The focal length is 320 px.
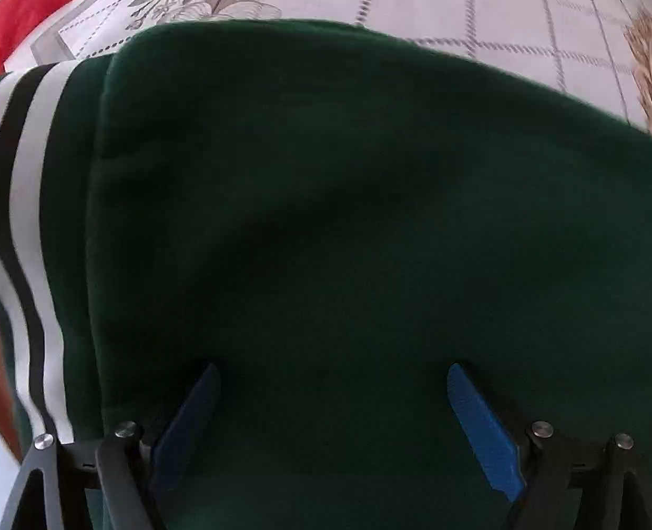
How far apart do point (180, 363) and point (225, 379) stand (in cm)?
1.7

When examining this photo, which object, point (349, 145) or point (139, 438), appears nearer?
point (139, 438)

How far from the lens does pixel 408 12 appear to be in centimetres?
13.1

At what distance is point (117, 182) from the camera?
0.303ft

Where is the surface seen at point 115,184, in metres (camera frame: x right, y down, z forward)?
(-0.072, -0.028, 0.092)

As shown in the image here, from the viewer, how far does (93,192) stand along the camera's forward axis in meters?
0.092

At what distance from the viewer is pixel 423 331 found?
0.107 m

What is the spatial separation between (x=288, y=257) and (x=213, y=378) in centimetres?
4.8

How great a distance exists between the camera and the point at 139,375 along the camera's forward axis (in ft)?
0.331

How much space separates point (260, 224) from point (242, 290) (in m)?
0.022

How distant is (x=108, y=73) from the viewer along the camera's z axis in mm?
87

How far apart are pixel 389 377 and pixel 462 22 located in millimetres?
182

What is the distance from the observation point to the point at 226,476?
104 millimetres

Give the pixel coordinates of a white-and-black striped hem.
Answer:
[8, 209]

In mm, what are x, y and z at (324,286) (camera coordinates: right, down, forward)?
(0, 7, 104)

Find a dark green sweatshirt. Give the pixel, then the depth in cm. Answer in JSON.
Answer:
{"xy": [356, 209], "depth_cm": 10.2}

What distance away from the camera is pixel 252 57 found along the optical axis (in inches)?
3.56
